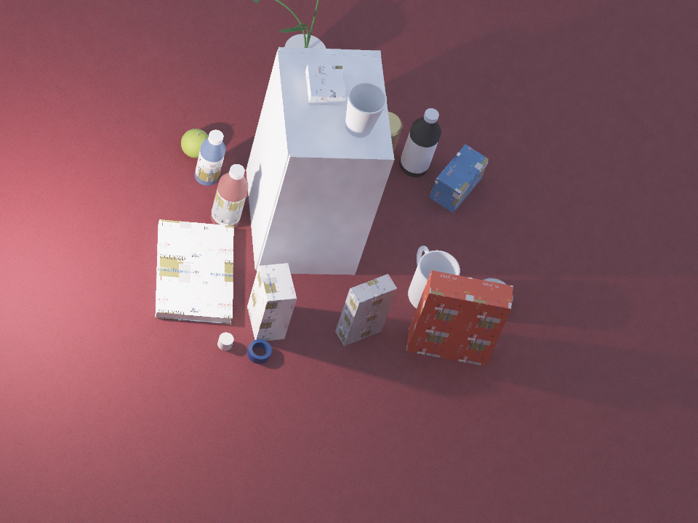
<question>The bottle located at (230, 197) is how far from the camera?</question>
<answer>About 5.23 m</answer>
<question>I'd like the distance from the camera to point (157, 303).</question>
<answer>About 5.17 m</answer>
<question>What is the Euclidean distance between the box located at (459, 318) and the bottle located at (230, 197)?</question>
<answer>About 0.54 m</answer>
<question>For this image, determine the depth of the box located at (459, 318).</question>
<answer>About 5.12 m</answer>
